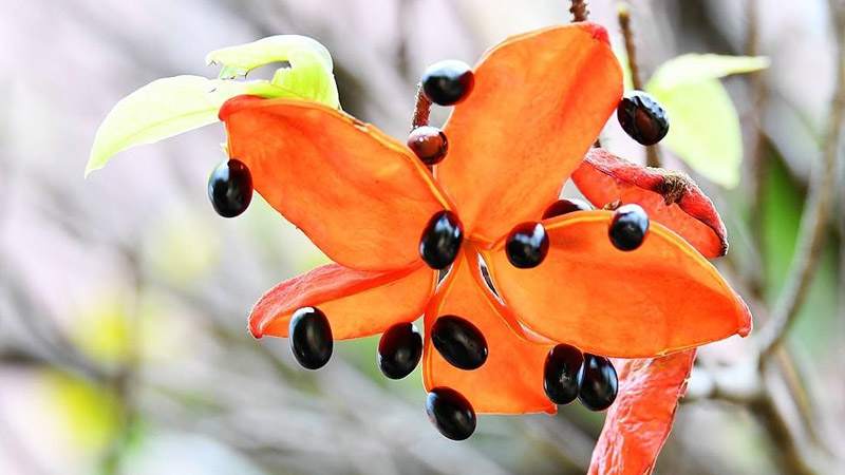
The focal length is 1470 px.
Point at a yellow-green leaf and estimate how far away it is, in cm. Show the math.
Position in the image: (166, 112)
Edges: (94, 139), (278, 87)
Apparent span = sqrt((278 - 94)^2 + (139 - 87)^2) = 191 px
Physical span ≈ 4.0 cm
Depth = focal length * physical span / apparent span = 1470 * 4.0 / 191 = 30.8 cm
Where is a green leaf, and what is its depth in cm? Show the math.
Position in the image: (210, 94)
Edges: (94, 138), (329, 54)
Apparent span = sqrt((329 - 94)^2 + (138 - 54)^2) = 250 px
Physical span ≈ 5.2 cm
Depth = focal length * physical span / apparent span = 1470 * 5.2 / 250 = 30.6 cm
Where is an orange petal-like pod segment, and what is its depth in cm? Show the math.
Position in the image: (620, 290)
Edges: (491, 271), (749, 314)
Apparent span = sqrt((749 - 491)^2 + (314 - 271)^2) = 262 px
Physical span ≈ 5.5 cm
Depth = focal length * physical span / apparent span = 1470 * 5.5 / 262 = 30.9 cm
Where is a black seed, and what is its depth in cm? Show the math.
Position in the image: (311, 338)
Edges: (305, 307), (316, 368)
Apparent span = sqrt((316 - 305)^2 + (368 - 307)^2) = 62 px
Physical span ≈ 1.3 cm
Depth = focal length * physical span / apparent span = 1470 * 1.3 / 62 = 30.8 cm
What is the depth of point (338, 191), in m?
0.305
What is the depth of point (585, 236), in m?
0.305
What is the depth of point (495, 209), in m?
0.309
